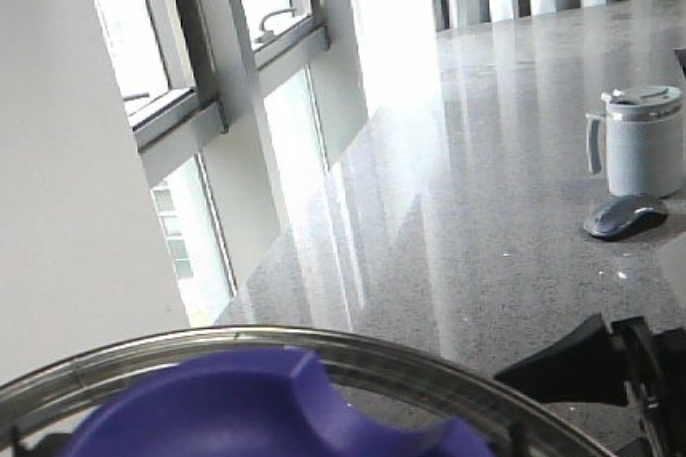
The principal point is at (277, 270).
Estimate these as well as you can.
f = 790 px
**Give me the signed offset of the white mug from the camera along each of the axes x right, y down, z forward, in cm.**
(44.6, -18.6, 97.8)

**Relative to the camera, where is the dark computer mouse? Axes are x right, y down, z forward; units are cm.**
(42.2, -6.7, 96.1)

